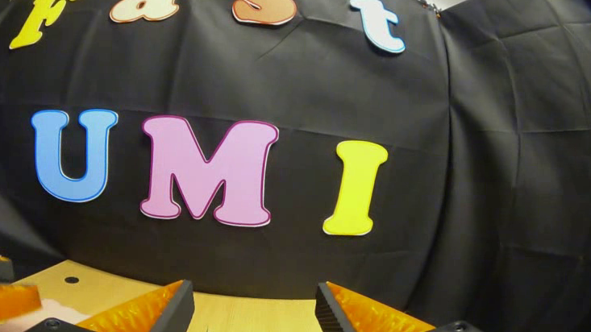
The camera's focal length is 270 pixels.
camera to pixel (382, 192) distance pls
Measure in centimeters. 77.2
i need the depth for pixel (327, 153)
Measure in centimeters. 72.0
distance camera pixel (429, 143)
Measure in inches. 32.2
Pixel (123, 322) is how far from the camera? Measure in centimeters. 7.2
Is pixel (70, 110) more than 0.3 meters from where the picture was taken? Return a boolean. True
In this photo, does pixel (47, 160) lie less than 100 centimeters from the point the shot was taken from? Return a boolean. True
